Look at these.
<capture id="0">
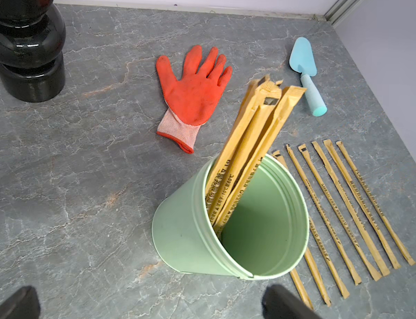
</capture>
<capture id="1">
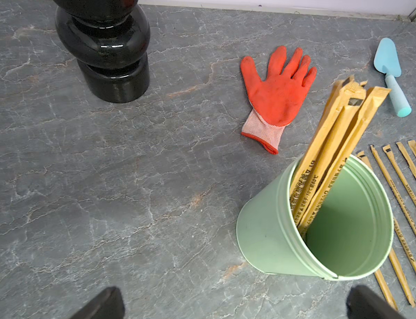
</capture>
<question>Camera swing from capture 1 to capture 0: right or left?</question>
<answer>right</answer>
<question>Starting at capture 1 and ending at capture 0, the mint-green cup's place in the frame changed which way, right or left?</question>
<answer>left</answer>
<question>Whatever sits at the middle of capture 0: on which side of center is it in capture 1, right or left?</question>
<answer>right</answer>
